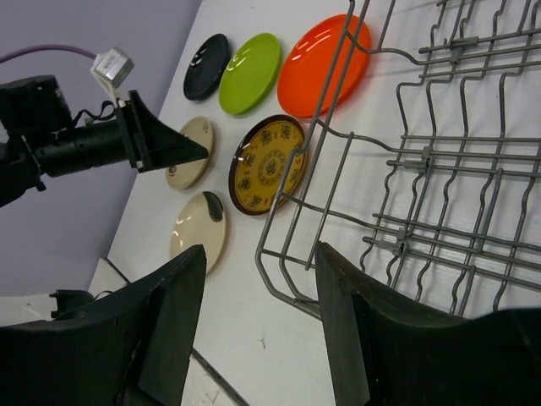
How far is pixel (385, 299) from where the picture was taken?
8.2 cm
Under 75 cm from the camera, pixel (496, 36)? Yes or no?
Yes
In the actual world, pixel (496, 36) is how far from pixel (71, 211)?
84.4 cm
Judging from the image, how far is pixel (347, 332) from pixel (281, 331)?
33.0 cm
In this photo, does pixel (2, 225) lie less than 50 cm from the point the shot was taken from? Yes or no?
No
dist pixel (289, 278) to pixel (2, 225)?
69.7 cm
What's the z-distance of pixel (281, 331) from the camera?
39.3 cm
